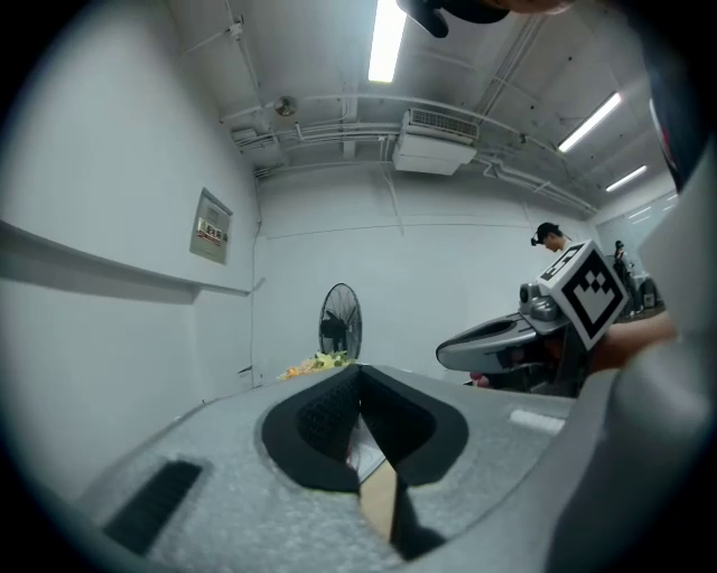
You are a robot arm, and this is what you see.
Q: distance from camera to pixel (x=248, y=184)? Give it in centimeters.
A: 162.9 cm
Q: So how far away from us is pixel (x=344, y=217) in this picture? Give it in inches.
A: 76.3 in
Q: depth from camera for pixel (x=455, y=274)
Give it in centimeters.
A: 190.9 cm
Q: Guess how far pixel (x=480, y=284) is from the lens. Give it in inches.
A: 75.1 in
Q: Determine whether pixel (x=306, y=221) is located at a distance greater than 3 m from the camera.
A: No
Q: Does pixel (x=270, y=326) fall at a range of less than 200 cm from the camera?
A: Yes
